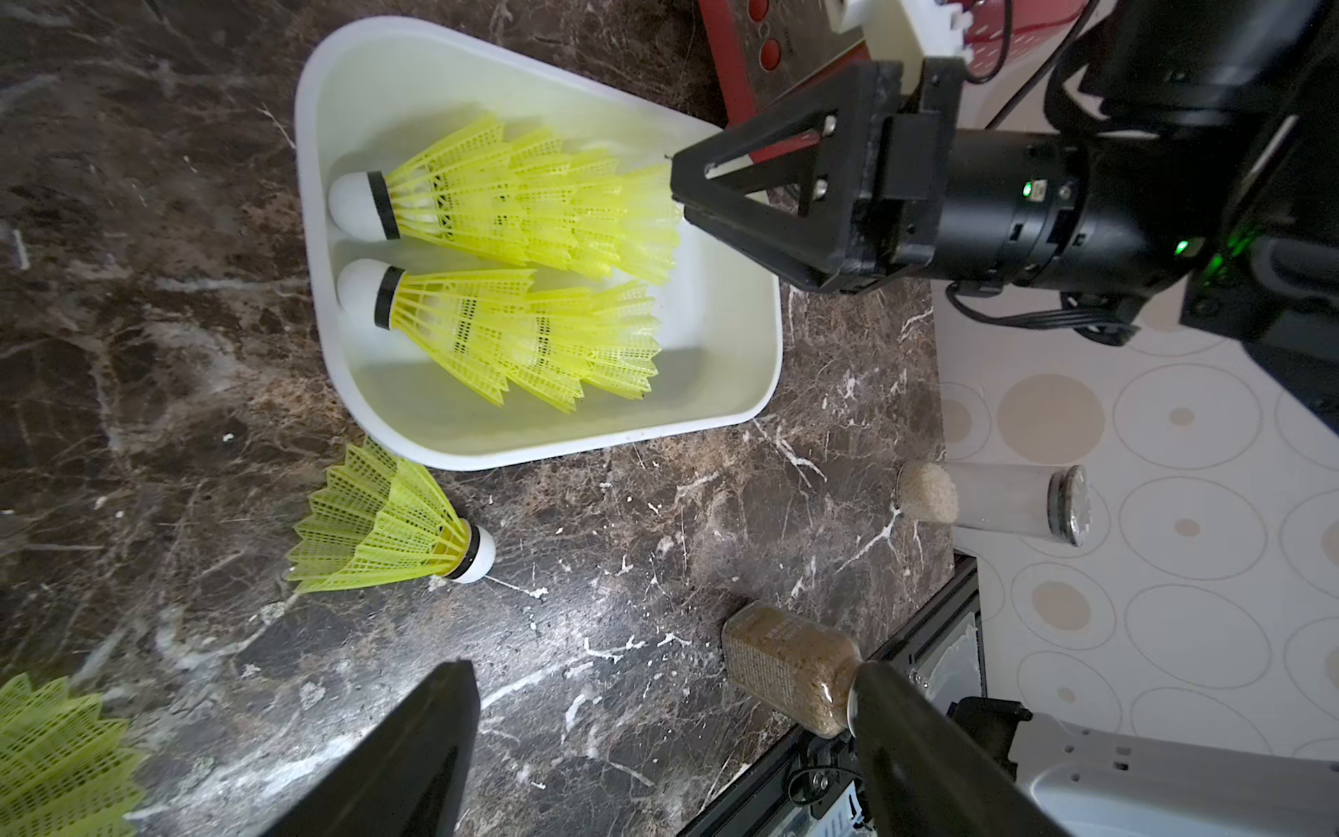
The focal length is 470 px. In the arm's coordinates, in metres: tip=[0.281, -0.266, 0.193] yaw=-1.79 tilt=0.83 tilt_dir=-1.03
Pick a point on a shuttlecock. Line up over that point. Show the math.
Shuttlecock: pixel (383, 530)
Spot straight below the gripper: (455, 552)
Error right in the picture ≈ -0.033 m
Error up in the picture ≈ 0.016 m
Picture right, in the arm's axes = (cos(yaw), sin(yaw)) = (cos(-1.79), sin(-1.79)) = (-0.217, -0.976)
Picture up, in the arm's axes = (-sin(yaw), cos(yaw)) = (0.976, -0.217)
Move = error right × picture right + error up × picture up = -0.033 × (-0.217, -0.976) + 0.016 × (0.976, -0.217) = (0.023, 0.029) m
Target = tip + move = (0.281, -0.266) + (0.023, 0.029) = (0.304, -0.237) m
Length of the move = √(0.023² + 0.029²) = 0.037 m
Lined up to begin with (within 0.02 m)? 0.037 ≥ 0.02, so no
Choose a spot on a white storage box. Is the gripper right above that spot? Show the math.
White storage box: pixel (402, 79)
Spot straight below the gripper: (455, 552)
Error right in the picture ≈ -0.031 m
Error up in the picture ≈ 0.186 m
Picture right, in the arm's axes = (cos(yaw), sin(yaw)) = (cos(-1.79), sin(-1.79)) = (-0.217, -0.976)
Picture up, in the arm's axes = (-sin(yaw), cos(yaw)) = (0.976, -0.217)
Move = error right × picture right + error up × picture up = -0.031 × (-0.217, -0.976) + 0.186 × (0.976, -0.217) = (0.188, -0.010) m
Target = tip + move = (0.281, -0.266) + (0.188, -0.010) = (0.469, -0.276) m
Length of the move = √(0.188² + (-0.010)²) = 0.188 m
Lined up (within 0.02 m)? 0.188 ≥ 0.02, so no
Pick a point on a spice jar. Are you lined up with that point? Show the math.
Spice jar: pixel (792, 660)
Spot straight below the gripper: (455, 552)
Error right in the picture ≈ 0.200 m
Error up in the picture ≈ -0.085 m
Picture right, in the arm's axes = (cos(yaw), sin(yaw)) = (cos(-1.79), sin(-1.79)) = (-0.217, -0.976)
Picture up, in the arm's axes = (-sin(yaw), cos(yaw)) = (0.976, -0.217)
Move = error right × picture right + error up × picture up = 0.200 × (-0.217, -0.976) + (-0.085) × (0.976, -0.217) = (-0.126, -0.177) m
Target = tip + move = (0.281, -0.266) + (-0.126, -0.177) = (0.155, -0.443) m
Length of the move = √((-0.126)² + (-0.177)²) = 0.217 m
Lined up (within 0.02 m)? 0.217 ≥ 0.02, so no
